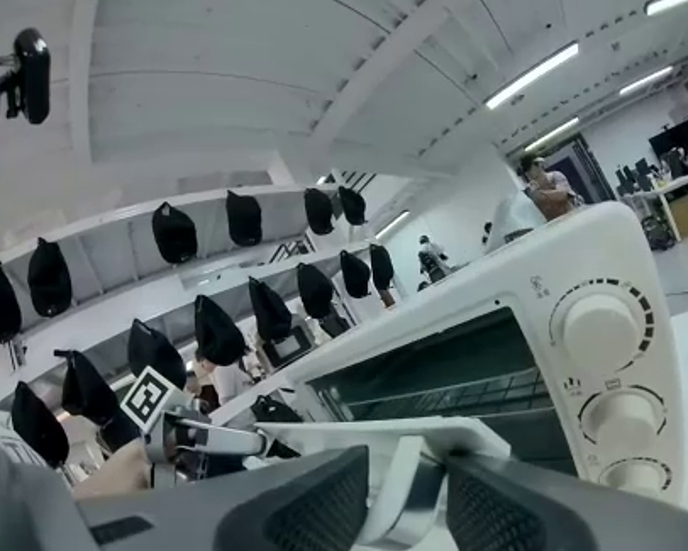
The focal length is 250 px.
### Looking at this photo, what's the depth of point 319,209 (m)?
approx. 1.408 m

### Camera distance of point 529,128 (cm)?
approx. 386.6 cm

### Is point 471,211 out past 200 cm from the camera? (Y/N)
Y

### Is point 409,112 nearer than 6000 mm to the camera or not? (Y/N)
Y

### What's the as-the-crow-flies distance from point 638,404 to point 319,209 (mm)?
approx. 1434 mm

